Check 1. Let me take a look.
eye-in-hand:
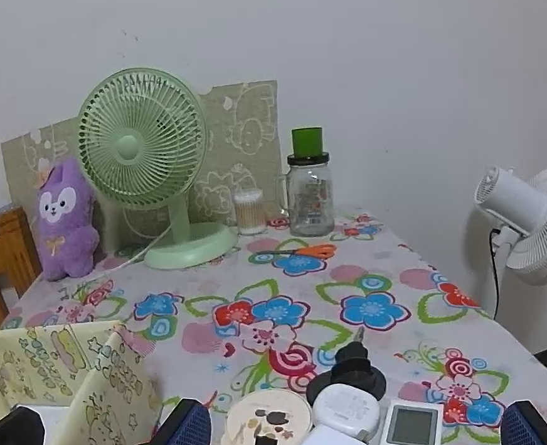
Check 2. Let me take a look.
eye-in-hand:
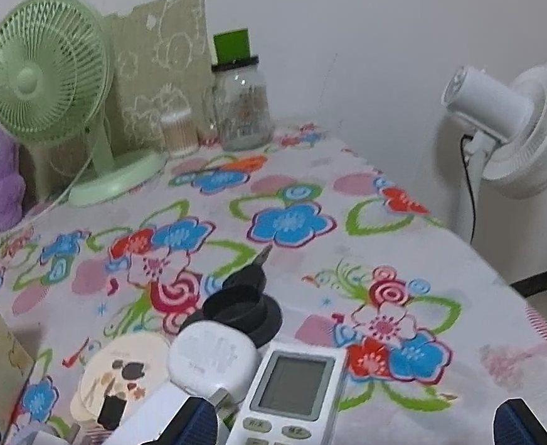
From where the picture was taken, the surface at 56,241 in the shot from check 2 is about 45.1 centimeters away.
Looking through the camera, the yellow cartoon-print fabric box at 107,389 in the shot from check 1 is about 23.2 centimeters away.
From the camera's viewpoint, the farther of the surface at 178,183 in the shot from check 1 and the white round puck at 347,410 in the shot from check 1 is the surface at 178,183 in the shot from check 1.
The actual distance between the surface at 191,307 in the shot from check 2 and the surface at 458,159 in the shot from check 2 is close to 75.8 centimeters.
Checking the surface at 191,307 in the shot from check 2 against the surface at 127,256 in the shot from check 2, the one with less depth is the surface at 191,307 in the shot from check 2.
